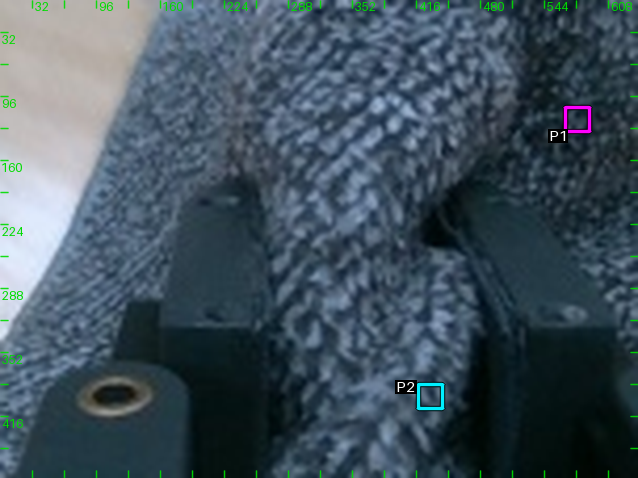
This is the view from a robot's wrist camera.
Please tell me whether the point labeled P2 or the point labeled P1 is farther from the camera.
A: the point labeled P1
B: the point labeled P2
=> A
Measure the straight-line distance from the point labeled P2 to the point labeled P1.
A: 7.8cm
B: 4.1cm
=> B
